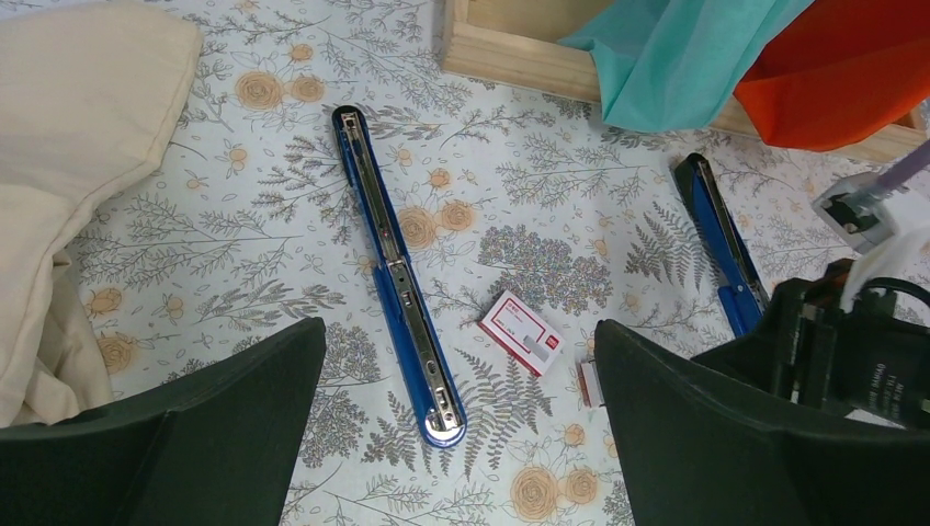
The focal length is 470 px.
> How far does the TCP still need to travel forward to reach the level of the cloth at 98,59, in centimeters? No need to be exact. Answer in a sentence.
Along where the gripper points, the separation between its tips and the cloth at 98,59 is 28 cm.
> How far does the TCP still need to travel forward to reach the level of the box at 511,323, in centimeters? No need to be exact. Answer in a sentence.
Along where the gripper points, the separation between its tips and the box at 511,323 is 14 cm.
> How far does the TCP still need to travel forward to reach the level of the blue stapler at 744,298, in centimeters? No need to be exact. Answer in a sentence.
Along where the gripper points, the separation between its tips and the blue stapler at 744,298 is 19 cm.
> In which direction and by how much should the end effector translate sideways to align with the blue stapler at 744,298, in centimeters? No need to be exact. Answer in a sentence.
Taken left-right from the claw, the blue stapler at 744,298 is located 27 cm to the right.
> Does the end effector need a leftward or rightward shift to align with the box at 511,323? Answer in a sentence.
The side of the gripper that the box at 511,323 is on is the right.
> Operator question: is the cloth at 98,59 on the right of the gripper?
no
